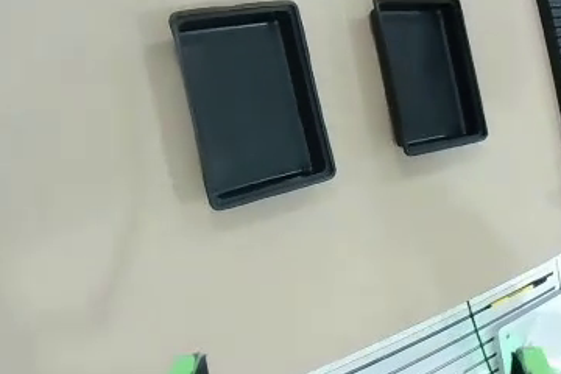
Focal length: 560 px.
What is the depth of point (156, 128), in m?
0.505
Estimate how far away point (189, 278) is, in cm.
51.8
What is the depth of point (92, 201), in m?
0.470
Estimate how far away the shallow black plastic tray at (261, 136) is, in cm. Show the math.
Actual size ~ 19.1 cm
Edges: (232, 6), (274, 195)
Apparent size = sqrt((274 - 232)**2 + (195 - 6)**2) = 194 px
Depth = focal length * actual size / apparent size = 560 * 19.1 / 194 = 55.1 cm
